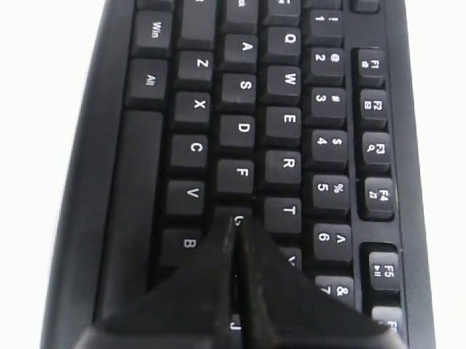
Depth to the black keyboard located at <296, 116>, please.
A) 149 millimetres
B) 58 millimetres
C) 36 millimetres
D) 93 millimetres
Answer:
A) 149 millimetres
